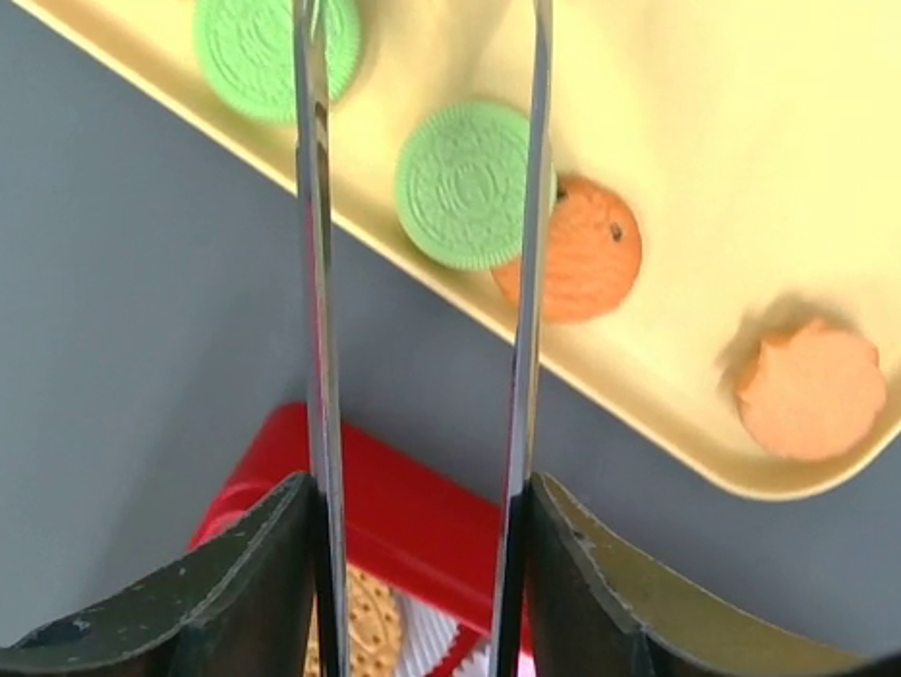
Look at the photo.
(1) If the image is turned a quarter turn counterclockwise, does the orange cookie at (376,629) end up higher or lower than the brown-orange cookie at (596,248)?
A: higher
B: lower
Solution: B
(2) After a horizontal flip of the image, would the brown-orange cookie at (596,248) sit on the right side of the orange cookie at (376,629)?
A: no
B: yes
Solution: A
